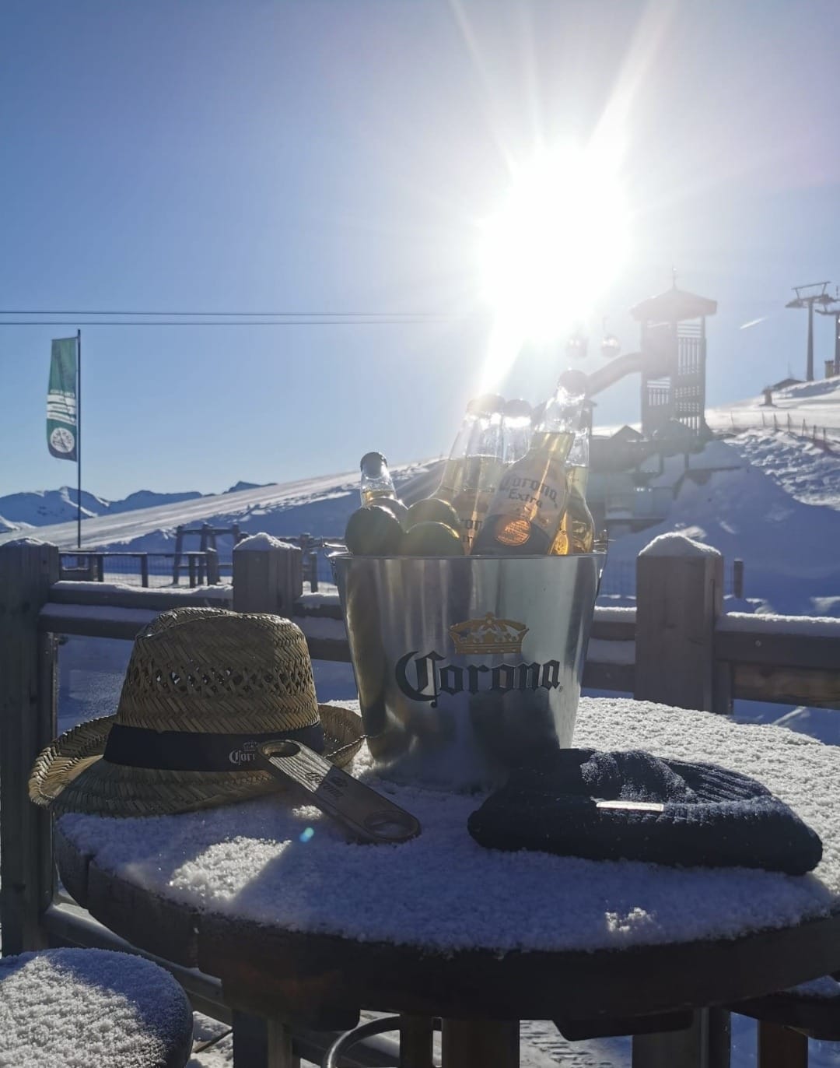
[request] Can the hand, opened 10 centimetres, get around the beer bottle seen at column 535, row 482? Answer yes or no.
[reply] Yes
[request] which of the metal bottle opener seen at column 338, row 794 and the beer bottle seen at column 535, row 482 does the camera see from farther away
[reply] beer bottle
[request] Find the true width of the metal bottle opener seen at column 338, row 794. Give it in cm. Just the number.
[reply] 3.4
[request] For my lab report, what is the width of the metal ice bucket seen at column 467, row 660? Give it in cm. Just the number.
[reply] 20.5
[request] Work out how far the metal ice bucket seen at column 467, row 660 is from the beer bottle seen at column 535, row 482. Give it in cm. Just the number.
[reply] 18.6
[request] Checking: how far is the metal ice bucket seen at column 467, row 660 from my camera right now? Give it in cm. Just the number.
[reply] 86.6
